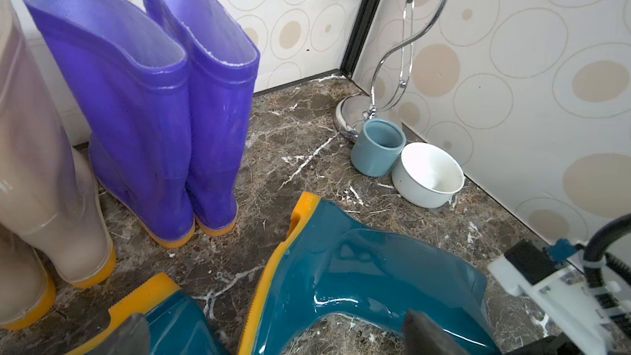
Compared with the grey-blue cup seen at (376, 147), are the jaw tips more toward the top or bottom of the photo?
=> bottom
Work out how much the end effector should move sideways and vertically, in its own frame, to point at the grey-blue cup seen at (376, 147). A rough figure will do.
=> right 0.17 metres / down 0.10 metres
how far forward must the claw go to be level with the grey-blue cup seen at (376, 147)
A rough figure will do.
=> 0.37 metres
